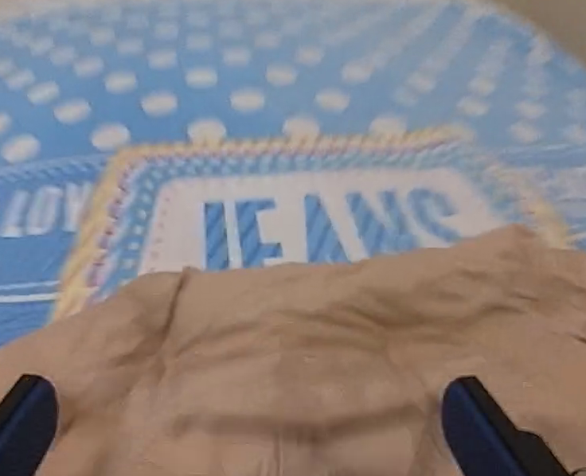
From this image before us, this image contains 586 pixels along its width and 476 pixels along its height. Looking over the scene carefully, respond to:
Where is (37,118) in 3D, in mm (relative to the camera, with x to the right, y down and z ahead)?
(-218, -105, 367)

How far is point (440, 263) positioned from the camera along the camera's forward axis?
0.249 metres

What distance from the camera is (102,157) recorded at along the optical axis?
33.4 centimetres

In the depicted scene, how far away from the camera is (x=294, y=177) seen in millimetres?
338

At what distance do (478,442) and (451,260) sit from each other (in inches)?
6.73

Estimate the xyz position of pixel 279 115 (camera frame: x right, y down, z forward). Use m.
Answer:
(-0.011, -0.103, 0.397)

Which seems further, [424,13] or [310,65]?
[424,13]

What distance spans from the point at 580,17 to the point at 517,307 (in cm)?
162.9

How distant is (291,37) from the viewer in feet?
1.727

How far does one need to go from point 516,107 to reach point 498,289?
29.9 cm

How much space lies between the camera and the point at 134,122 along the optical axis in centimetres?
37.1

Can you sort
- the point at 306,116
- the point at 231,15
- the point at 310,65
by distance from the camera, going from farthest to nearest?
the point at 231,15 > the point at 310,65 > the point at 306,116

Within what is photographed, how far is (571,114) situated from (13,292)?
21.57 inches

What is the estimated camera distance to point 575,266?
0.873 feet

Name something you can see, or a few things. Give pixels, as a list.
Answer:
- beige padded jacket (299, 416)

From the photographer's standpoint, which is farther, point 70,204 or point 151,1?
point 151,1

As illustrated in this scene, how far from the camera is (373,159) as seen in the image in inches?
14.26

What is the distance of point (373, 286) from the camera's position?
9.17 inches
